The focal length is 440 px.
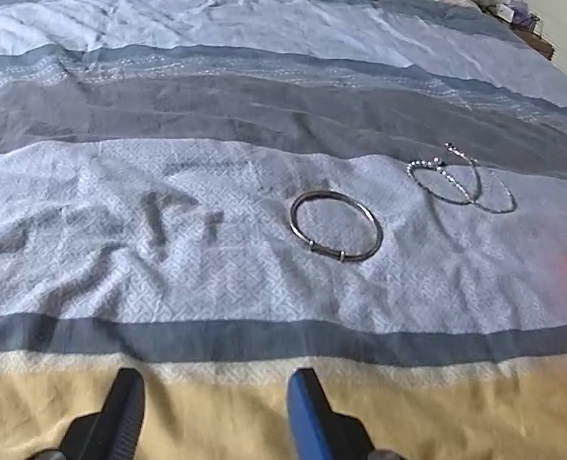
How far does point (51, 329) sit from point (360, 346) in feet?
0.590

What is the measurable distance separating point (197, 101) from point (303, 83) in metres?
0.135

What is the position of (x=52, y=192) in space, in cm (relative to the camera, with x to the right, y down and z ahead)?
(-17.2, -3.1, 29.2)

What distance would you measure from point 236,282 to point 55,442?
5.55 inches

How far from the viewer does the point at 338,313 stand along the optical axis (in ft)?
0.854

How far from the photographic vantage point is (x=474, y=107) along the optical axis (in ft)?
1.733

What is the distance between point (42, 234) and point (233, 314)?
144 millimetres

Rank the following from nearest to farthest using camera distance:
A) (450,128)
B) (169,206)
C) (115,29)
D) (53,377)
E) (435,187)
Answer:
(53,377), (169,206), (435,187), (450,128), (115,29)

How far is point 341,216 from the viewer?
0.330m

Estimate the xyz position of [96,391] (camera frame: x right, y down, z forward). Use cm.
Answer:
(-9.4, 8.3, 19.7)

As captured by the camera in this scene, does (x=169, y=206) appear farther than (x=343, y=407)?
Yes

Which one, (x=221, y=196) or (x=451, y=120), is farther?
(x=451, y=120)

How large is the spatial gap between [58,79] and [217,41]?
0.229 m

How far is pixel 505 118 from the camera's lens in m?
0.524

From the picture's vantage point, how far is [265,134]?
1.257 feet

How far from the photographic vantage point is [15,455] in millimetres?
159

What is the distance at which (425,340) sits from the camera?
26.0 centimetres

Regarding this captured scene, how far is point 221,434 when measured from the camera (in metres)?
0.192

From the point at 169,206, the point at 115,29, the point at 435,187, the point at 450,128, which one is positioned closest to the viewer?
the point at 169,206

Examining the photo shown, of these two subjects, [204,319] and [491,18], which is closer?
[204,319]

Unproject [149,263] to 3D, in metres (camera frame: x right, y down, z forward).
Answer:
(-0.083, 0.020, 0.261)

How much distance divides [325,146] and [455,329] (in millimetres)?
200

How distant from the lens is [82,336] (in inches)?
8.57
